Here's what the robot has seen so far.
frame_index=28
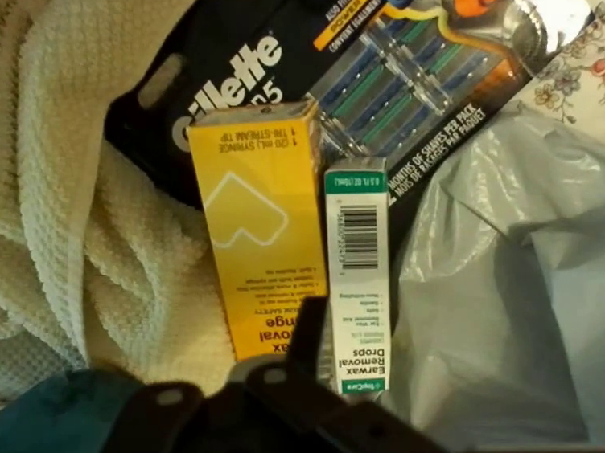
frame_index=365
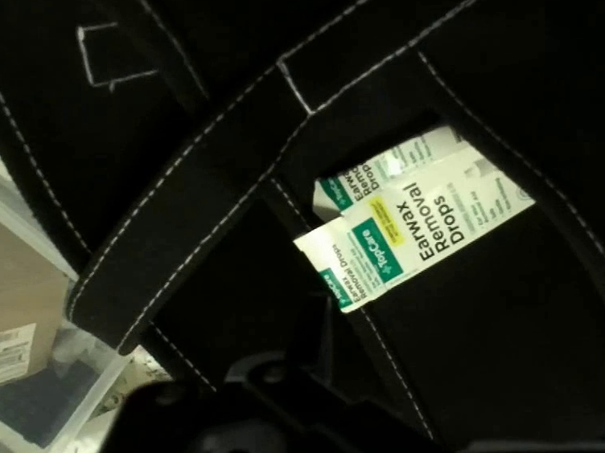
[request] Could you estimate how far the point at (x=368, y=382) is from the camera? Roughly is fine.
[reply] 27 cm
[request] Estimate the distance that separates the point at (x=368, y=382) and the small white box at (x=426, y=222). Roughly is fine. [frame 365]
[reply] 8 cm
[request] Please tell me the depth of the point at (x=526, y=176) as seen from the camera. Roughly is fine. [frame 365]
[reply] 22 cm
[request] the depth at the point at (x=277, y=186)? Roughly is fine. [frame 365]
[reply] 25 cm
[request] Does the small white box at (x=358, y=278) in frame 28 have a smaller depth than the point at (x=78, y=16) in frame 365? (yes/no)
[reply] no
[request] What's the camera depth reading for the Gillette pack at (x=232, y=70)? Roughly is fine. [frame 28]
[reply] 28 cm
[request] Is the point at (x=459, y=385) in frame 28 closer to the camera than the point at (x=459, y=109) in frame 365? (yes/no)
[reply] no
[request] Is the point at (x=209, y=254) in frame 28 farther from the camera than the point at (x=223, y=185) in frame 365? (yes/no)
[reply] yes
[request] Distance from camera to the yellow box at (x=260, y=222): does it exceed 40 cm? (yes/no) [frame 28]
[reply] no
